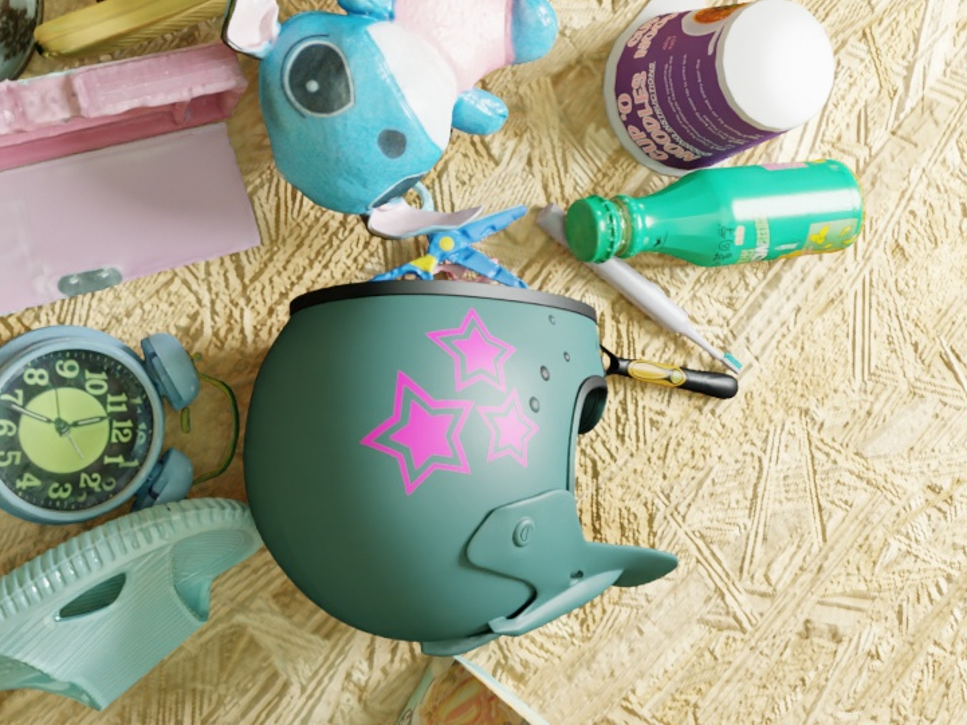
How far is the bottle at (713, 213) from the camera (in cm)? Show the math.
Edges: (564, 228), (862, 207)
Actual span ~ 20.4 cm
Span in pixels = sqrt((862 - 564)**2 + (228 - 207)**2) = 299 px
Focal length ~ 1230 px
Distance = focal length * actual span / span in pixels = 1230 * 20.4 / 299 = 83.9 cm
